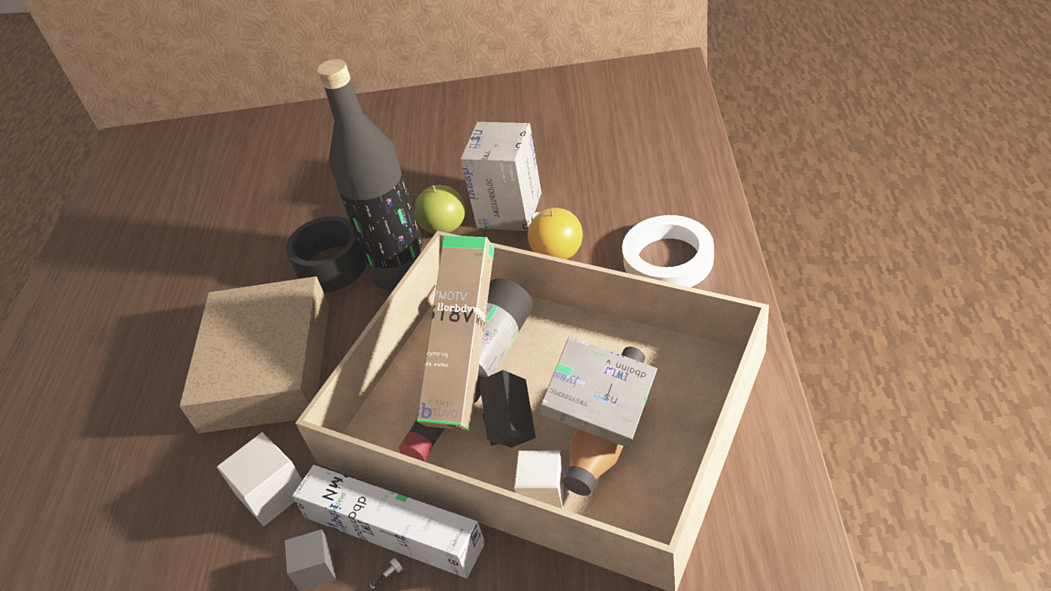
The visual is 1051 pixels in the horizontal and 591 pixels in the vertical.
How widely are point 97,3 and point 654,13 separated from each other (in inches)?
32.86

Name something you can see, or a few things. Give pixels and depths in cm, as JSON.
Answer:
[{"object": "block", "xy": [261, 478], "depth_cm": 90.3}]

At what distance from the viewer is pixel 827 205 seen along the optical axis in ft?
7.295

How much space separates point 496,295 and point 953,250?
4.757ft

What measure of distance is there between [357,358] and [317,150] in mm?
505

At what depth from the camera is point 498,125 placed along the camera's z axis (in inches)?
45.55

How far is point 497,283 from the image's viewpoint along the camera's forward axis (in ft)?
3.402

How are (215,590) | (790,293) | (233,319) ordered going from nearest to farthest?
(215,590), (233,319), (790,293)

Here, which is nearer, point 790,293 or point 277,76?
point 277,76

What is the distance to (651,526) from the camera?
2.838 ft

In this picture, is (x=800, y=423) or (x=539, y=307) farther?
(x=539, y=307)

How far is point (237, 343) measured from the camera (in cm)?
104.2

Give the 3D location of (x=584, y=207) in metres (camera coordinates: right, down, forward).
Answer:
(0.078, -0.117, 1.202)

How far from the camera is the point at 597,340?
1036 mm

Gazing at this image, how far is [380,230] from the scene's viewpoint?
107.0 centimetres

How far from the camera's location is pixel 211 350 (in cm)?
104.1

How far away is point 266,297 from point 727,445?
564mm

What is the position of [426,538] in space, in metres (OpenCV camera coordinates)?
(-0.092, 0.226, 0.845)
